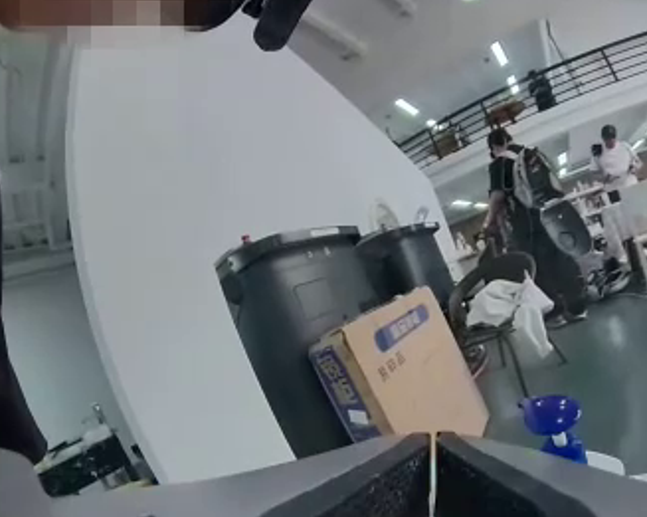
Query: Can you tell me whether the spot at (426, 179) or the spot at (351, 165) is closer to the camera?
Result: spot at (351, 165)
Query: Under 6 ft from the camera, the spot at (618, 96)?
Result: no
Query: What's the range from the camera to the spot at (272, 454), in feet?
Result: 1.8
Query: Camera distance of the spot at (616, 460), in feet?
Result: 0.4
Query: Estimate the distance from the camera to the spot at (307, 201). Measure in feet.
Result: 6.7
